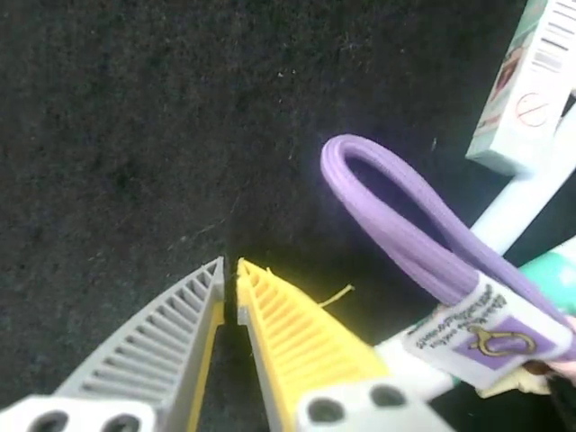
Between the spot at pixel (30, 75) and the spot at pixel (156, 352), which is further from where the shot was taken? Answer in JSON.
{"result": "spot at pixel (30, 75)"}
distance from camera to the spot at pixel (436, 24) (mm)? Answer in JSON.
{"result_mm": 138}
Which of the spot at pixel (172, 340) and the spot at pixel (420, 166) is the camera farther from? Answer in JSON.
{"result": "spot at pixel (420, 166)"}
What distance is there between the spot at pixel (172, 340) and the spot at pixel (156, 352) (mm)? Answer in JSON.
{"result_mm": 5}
